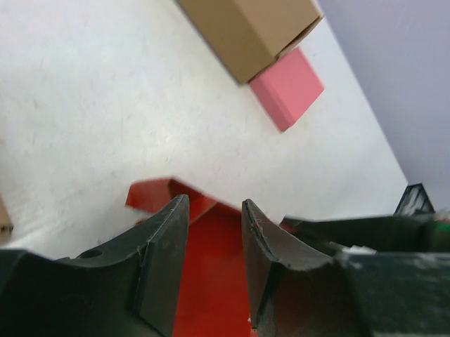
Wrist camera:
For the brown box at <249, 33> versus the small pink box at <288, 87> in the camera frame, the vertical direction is up.
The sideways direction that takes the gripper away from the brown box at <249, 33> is left.
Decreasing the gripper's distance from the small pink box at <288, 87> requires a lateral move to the right.
